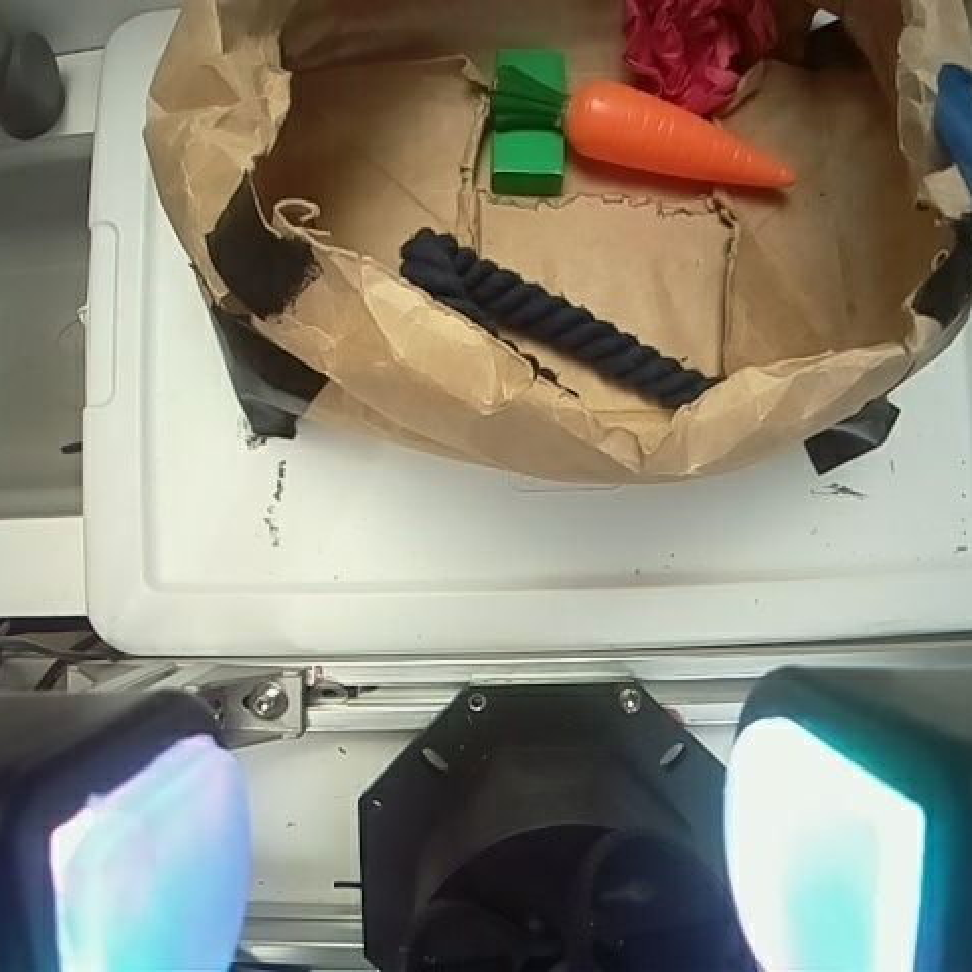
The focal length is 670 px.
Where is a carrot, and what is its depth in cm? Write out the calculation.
Position in the image: (624, 126)
Edge pixels: (670, 175), (690, 114)
Apparent size = sqrt((690 - 670)**2 + (175 - 114)**2) = 64 px
Physical size ~ 2.4 cm
Distance = focal length * physical size / apparent size = 670 * 2.4 / 64 = 25.1 cm
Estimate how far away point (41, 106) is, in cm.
29.5
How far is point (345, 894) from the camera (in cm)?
27.6
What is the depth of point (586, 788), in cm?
20.8
